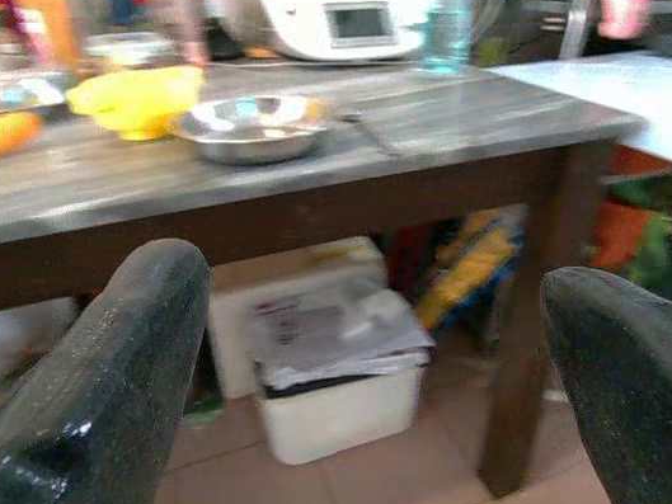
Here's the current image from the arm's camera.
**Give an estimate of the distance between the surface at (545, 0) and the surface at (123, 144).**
I'd say 32.8 in.

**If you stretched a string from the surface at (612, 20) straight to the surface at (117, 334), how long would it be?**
Looks like 39.3 in.

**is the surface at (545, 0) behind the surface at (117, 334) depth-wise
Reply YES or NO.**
YES

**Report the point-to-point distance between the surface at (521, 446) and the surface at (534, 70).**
Close to 25.1 in.

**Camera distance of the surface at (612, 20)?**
Somewhere near 33.2 in.

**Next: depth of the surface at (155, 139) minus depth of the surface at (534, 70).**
-11.4 in, approximately.

